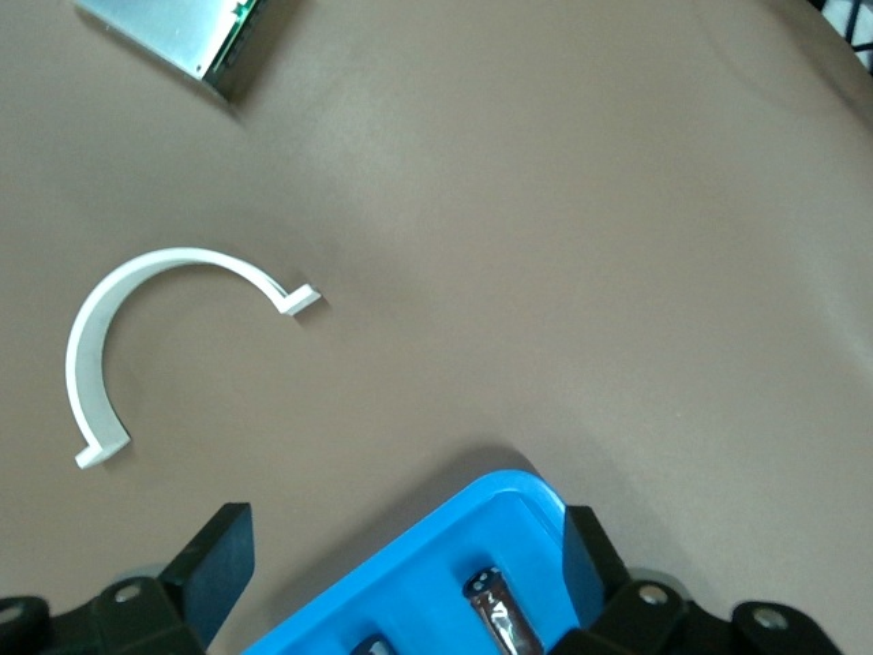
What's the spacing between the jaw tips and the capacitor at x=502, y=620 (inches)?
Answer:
9.1 in.
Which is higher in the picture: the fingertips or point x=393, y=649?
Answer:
The fingertips.
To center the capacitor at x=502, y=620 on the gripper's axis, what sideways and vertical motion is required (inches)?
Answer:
Right 2.0 in, down 5.7 in.
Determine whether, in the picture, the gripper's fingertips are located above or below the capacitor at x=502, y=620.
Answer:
Above.
